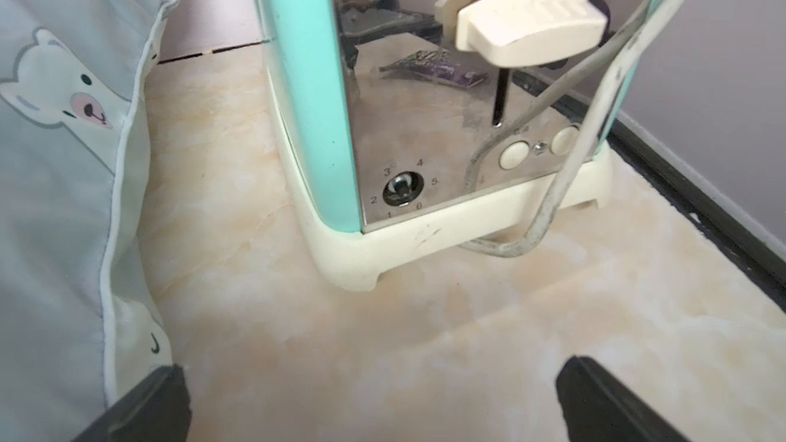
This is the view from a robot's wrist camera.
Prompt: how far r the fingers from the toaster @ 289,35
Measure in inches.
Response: about 4.0 in

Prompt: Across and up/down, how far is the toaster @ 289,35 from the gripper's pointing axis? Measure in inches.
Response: 1.2 in to the left / 2.6 in up

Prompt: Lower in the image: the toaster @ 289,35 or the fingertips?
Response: the fingertips

